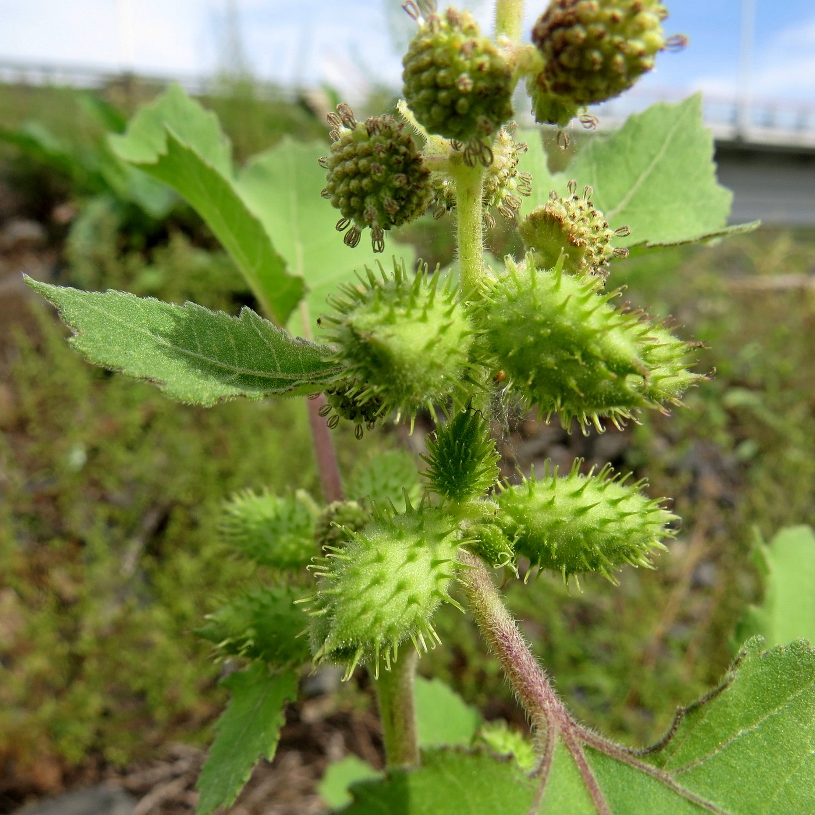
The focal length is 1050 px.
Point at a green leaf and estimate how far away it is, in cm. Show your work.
Position in the image: (187, 346)
Opposite edges: (26, 280), (329, 378)
Size in the image = √((329 - 26)² + (378 - 280)²) = 318 px
True size ≈ 3.1 cm
Depth = focal length × true size / size in the image = 1050 × 3.1 / 318 = 10.2 cm
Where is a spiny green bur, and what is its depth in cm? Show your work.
Position in the image: (580, 348)
Opposite edges: (486, 303), (677, 397)
Size in the image = √((677 - 486)² + (397 - 303)²) = 213 px
True size ≈ 2.0 cm
Depth = focal length × true size / size in the image = 1050 × 2.0 / 213 = 9.9 cm
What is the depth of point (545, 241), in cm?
10.9
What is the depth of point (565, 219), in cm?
10.8
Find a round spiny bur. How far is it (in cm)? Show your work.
Position in the image: (583, 523)
Opposite edges: (501, 514), (672, 531)
Size in the image = √((672 - 501)² + (531 - 514)²) = 172 px
True size ≈ 1.7 cm
Depth = focal length × true size / size in the image = 1050 × 1.7 / 172 = 10.4 cm
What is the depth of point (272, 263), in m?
0.134
